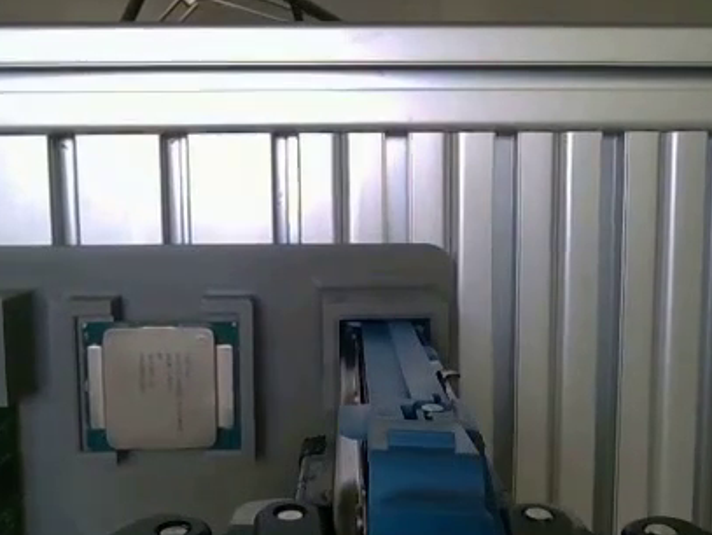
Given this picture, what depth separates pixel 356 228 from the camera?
25.1 centimetres

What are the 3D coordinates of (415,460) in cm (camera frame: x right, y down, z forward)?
(1.0, 3.1, 11.3)

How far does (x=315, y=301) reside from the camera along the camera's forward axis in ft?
0.796

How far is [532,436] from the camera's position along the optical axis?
0.861ft

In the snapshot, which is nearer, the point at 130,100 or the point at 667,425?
the point at 130,100

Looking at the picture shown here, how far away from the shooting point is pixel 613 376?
0.264m

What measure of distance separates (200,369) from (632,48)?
0.633 feet

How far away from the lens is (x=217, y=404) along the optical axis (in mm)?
236

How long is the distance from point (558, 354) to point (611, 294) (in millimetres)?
30

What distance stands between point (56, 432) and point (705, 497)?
24.5 centimetres

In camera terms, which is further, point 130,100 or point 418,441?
point 130,100

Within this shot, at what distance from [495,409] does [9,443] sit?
174 mm

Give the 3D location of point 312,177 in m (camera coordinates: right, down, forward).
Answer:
(-0.016, -0.032, 0.249)

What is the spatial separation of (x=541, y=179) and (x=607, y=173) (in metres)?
0.026

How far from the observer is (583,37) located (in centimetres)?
25.2

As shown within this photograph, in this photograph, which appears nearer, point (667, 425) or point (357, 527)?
point (357, 527)

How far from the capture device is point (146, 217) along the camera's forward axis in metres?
0.243

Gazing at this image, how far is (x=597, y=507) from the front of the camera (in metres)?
0.267

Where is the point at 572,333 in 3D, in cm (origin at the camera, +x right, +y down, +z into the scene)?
(8.1, 2.5, 26.1)

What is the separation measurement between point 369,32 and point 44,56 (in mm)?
115

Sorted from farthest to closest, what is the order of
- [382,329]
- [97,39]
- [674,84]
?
[674,84]
[97,39]
[382,329]

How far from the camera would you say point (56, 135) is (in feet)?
0.791

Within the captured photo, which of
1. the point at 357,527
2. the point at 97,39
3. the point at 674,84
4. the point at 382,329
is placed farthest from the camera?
the point at 674,84
